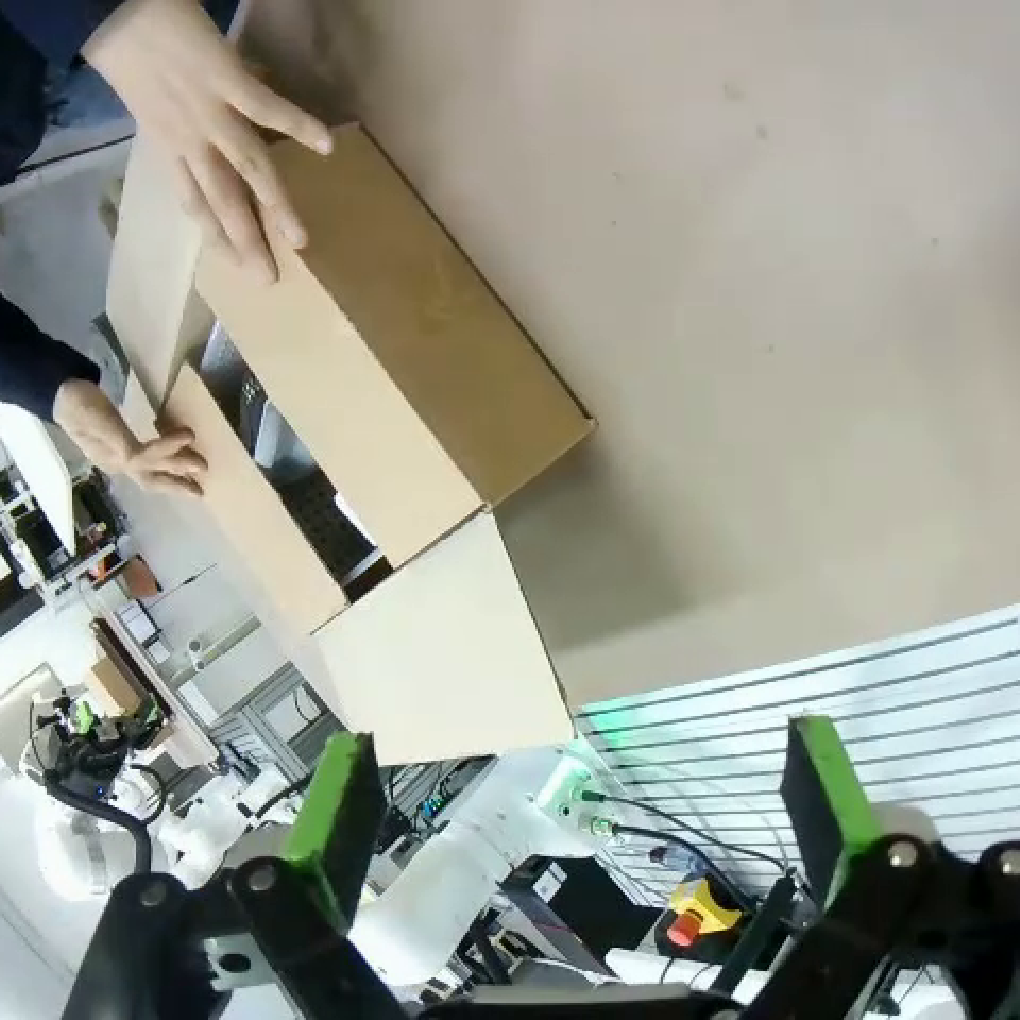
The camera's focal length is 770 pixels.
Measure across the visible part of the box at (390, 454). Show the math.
True span ≈ 30.8 cm
Edges: (280, 278), (568, 737)
Apparent span = √((568 - 280)² + (737 - 278)²) = 542 px
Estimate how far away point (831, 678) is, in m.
0.63
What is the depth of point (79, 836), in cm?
83.4
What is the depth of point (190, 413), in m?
0.60
